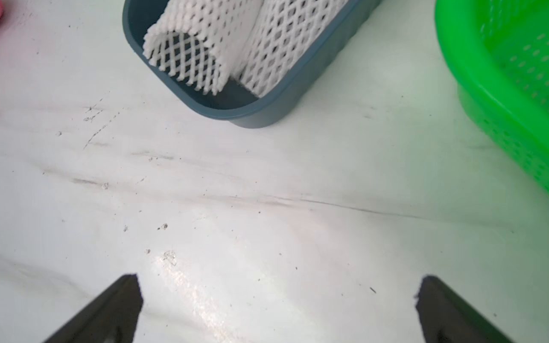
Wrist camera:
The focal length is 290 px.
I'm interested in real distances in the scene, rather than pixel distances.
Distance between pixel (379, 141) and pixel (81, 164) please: 28.2 centimetres
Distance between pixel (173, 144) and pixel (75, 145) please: 11.3 centimetres
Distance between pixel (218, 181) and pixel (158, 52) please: 10.5 centimetres
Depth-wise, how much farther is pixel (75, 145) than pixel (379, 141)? 7.6 centimetres
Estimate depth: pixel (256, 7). 21.8 centimetres
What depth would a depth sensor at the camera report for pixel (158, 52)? 19.8 centimetres
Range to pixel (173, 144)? 26.5 centimetres
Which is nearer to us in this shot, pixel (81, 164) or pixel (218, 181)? pixel (218, 181)
